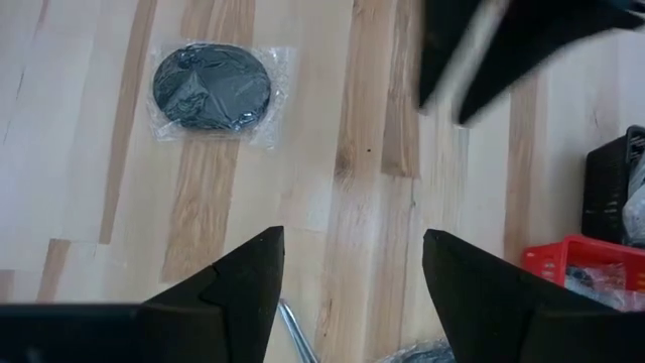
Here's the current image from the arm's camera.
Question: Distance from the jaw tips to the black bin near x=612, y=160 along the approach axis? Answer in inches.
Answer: 7.8

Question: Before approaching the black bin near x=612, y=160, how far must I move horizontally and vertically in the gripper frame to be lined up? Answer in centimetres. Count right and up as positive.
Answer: +25.9, -3.2

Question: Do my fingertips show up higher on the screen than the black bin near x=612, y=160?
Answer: no

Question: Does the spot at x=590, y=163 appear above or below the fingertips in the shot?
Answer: above

